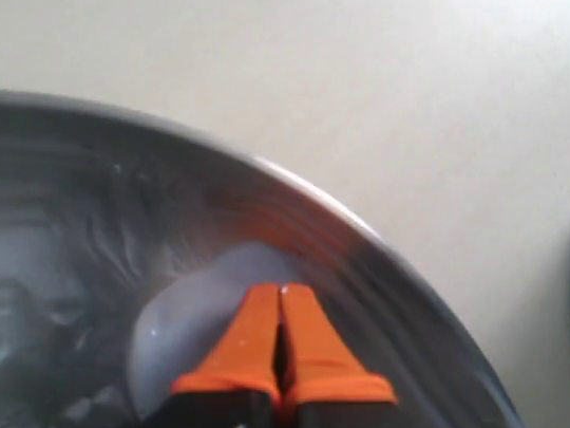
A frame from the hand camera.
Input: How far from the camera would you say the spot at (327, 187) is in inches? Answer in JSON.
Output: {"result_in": 5.5}
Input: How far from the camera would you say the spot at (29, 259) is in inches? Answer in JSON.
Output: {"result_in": 4.5}
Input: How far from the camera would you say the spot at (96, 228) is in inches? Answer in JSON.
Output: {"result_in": 4.7}
